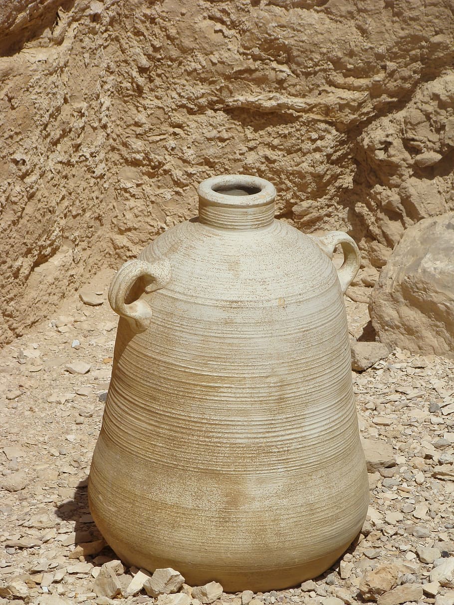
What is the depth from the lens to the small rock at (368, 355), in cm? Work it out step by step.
Edges: (350, 352), (390, 352)
Actual size across the view ≈ 27.8 cm
Size in the image = 390 - 350 = 40 px
Focal length ≈ 760 px
Distance from the camera = focal length · actual size / size in the image = 760 · 27.8 / 40 = 528.2 cm
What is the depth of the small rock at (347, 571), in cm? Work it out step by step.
Edges: (343, 560), (343, 579)
Actual size across the view ≈ 8.8 cm
Size in the image = 579 - 560 = 19 px
Distance from the camera = focal length · actual size / size in the image = 760 · 8.8 / 19 = 352.0 cm
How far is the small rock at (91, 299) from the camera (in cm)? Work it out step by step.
Edges: (79, 298), (104, 299)
Actual size across the view ≈ 20.3 cm
Size in the image = √((104 - 79)² + (299 - 298)²) = 25 px
Distance from the camera = focal length · actual size / size in the image = 760 · 20.3 / 25 = 617.1 cm
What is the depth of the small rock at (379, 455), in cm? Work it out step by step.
Edges: (364, 456), (394, 456)
Actual size across the view ≈ 16.8 cm
Size in the image = 394 - 364 = 30 px
Distance from the camera = focal length · actual size / size in the image = 760 · 16.8 / 30 = 425.6 cm
